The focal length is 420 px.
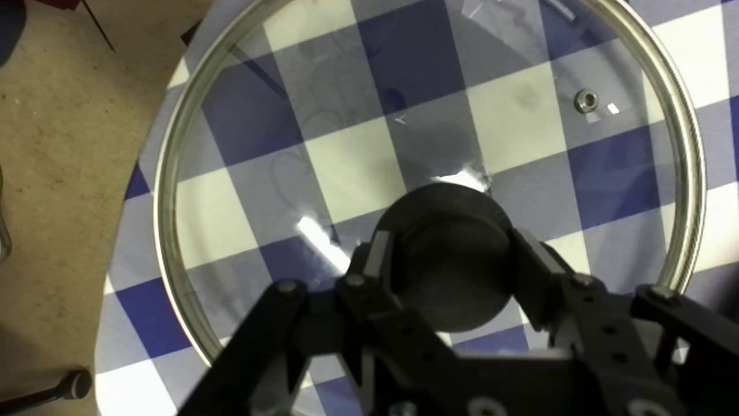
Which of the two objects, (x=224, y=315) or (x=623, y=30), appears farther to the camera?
(x=224, y=315)

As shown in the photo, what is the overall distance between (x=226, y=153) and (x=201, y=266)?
2.42 inches

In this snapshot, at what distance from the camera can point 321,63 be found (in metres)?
0.193

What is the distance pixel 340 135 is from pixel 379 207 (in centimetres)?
4.0

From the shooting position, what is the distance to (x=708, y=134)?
0.207 meters

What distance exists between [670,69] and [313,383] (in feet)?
0.778

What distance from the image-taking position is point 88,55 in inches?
34.08

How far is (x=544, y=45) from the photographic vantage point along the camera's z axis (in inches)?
7.60

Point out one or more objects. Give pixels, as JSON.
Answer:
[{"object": "round glass lid", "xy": [415, 138]}]

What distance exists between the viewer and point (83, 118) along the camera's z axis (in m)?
0.902

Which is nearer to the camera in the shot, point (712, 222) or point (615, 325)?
point (615, 325)

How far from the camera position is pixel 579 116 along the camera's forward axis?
202mm

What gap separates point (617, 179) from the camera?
0.211 meters

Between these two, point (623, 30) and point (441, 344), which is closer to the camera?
point (441, 344)

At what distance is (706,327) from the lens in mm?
105

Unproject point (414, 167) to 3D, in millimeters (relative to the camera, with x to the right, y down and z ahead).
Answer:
(21, -21, 207)

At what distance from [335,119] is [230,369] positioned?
0.443 feet

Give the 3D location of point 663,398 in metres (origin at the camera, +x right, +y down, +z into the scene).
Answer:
(0.053, 0.034, 0.077)
